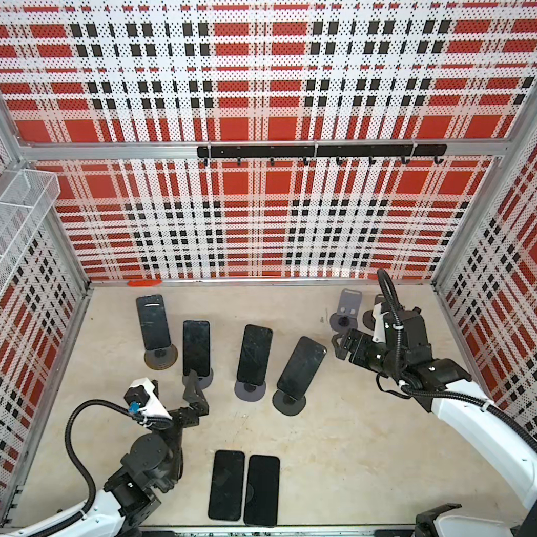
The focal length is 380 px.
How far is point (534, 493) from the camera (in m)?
0.428
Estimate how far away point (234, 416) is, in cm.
94.0
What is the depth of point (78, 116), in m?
0.864
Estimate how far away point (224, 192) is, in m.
1.033
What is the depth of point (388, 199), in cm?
105.0
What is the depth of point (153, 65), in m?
0.787
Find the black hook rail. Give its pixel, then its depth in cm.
(238, 152), 89.6 cm
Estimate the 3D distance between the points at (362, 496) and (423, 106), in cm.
88.6
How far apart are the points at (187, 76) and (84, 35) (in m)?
0.210
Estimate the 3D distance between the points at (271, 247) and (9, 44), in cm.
78.9
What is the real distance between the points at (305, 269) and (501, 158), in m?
0.597
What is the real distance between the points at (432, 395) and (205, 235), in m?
0.807
